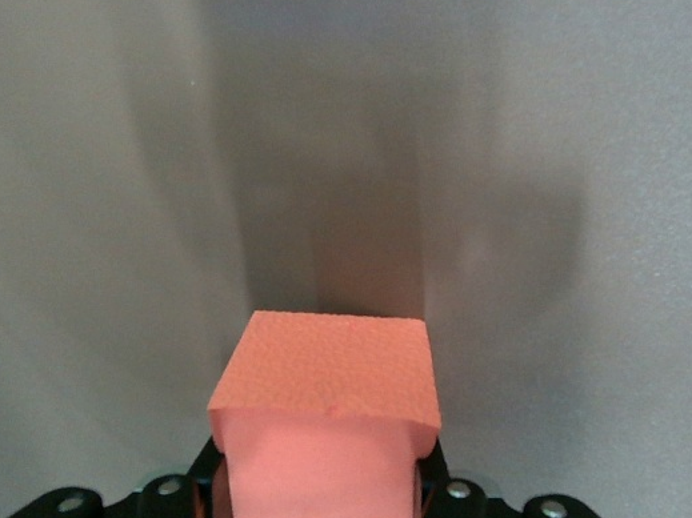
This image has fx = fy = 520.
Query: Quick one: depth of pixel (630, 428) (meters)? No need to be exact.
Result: approximately 0.16 m
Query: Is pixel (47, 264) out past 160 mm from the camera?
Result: yes
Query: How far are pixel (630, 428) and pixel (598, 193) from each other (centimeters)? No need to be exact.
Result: approximately 8 cm
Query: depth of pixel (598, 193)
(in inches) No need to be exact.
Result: approximately 6 in
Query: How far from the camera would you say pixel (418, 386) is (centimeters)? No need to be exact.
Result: approximately 14 cm
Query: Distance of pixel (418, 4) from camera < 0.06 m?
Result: no
